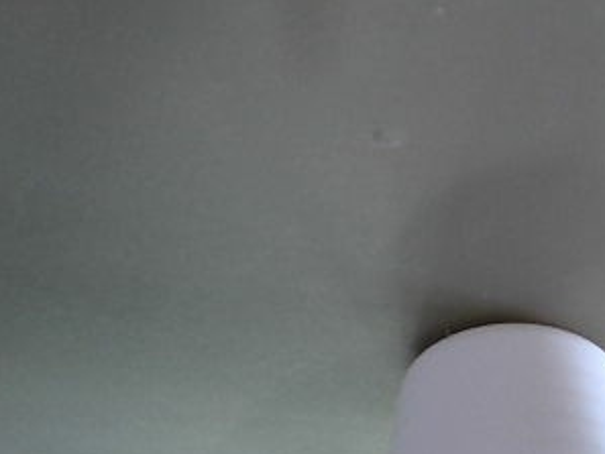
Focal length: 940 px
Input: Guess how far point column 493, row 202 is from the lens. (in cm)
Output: 19.7
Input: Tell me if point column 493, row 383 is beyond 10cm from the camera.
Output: Yep.
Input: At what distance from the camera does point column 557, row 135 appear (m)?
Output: 0.181
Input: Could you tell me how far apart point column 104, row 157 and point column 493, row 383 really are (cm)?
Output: 9.7
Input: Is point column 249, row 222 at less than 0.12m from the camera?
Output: Nope.
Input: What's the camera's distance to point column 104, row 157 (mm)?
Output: 199
